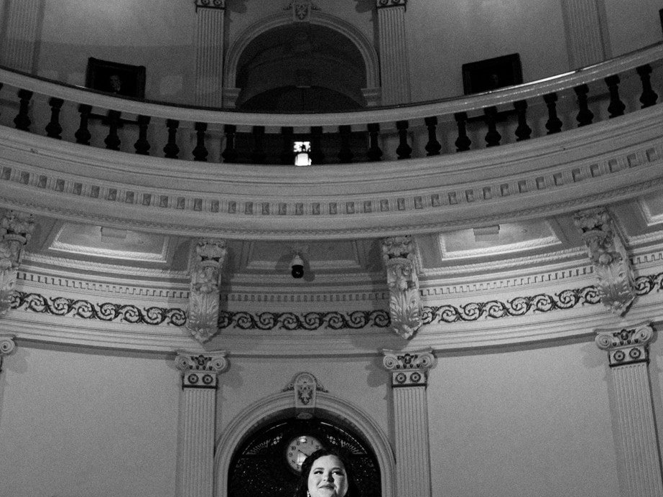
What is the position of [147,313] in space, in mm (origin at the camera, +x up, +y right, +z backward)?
(-822, -2325, -13036)

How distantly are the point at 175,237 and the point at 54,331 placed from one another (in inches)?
73.4

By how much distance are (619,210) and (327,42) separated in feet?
18.7

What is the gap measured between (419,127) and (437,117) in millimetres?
394

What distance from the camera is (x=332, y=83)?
1680cm

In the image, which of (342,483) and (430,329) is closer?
(342,483)

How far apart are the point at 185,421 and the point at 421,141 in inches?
190

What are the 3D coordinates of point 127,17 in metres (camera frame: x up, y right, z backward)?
(3.28, -2.92, -15.02)

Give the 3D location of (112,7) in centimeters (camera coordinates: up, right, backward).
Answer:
(342, -313, -1500)

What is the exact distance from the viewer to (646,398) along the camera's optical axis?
12.0 metres

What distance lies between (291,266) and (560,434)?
3891mm

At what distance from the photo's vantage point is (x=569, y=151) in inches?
465

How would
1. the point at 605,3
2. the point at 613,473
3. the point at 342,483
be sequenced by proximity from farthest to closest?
the point at 605,3 → the point at 613,473 → the point at 342,483

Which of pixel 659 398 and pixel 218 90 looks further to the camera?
pixel 218 90

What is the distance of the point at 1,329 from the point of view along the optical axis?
12249 millimetres

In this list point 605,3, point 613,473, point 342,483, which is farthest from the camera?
point 605,3

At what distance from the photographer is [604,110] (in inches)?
521

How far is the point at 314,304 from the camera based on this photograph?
44.2 feet

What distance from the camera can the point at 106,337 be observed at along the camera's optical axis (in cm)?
1272

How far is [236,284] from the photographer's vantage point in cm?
1345

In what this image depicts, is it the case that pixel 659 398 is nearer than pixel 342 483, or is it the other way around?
pixel 342 483

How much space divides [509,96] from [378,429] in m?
4.33

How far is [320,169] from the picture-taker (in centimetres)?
1241
